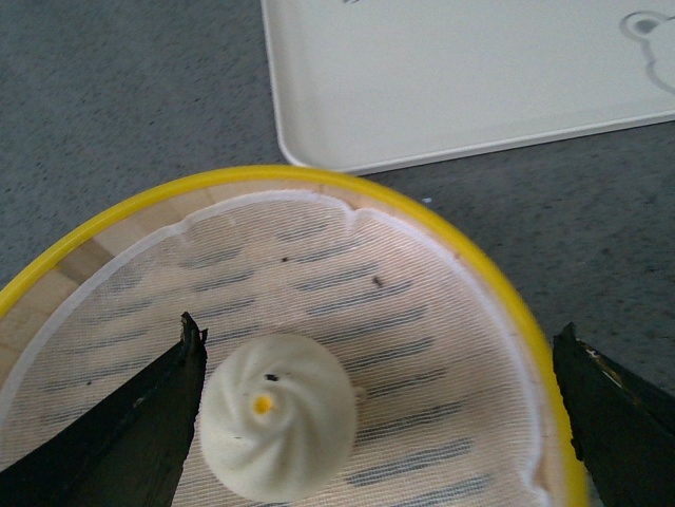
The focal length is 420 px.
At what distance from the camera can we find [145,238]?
19.1cm

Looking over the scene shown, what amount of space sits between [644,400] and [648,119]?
260mm

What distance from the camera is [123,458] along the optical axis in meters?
0.068

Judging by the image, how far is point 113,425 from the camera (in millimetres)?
69

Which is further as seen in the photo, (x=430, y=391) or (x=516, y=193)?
(x=516, y=193)

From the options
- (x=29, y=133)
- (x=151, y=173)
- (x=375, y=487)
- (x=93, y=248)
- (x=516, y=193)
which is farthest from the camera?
(x=29, y=133)

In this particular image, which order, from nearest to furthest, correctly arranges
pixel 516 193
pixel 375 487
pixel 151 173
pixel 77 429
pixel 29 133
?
pixel 77 429 → pixel 375 487 → pixel 516 193 → pixel 151 173 → pixel 29 133

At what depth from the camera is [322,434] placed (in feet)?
0.455

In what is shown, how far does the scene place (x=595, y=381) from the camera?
0.084 m

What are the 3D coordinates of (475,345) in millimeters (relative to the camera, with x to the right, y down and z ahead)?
(55, 34, 167)

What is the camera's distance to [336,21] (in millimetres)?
333

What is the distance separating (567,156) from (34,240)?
0.331m

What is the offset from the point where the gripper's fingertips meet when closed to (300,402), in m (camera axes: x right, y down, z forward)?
(-0.021, 0.026, 0.037)

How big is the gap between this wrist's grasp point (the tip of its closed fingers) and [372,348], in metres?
0.080

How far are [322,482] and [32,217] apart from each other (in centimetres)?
24.6

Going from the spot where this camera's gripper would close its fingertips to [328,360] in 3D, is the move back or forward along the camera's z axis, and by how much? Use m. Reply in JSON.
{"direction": "forward", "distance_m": 0.053}

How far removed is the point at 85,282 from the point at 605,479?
19.7 cm

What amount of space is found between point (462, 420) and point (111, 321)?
0.157 m

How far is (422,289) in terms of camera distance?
18.3 centimetres

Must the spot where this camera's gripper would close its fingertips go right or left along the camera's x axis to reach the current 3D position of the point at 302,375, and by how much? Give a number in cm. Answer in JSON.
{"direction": "left", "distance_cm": 2.1}

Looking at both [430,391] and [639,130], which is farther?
[639,130]

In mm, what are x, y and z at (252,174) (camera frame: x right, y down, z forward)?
(-37, -37, 182)

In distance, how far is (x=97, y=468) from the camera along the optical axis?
0.062 m

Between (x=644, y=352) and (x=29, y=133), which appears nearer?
(x=644, y=352)

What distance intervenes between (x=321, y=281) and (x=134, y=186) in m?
0.152

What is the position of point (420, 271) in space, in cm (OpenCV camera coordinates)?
(3.6, 0.5, 18.3)

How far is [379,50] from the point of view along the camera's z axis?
1.028 ft
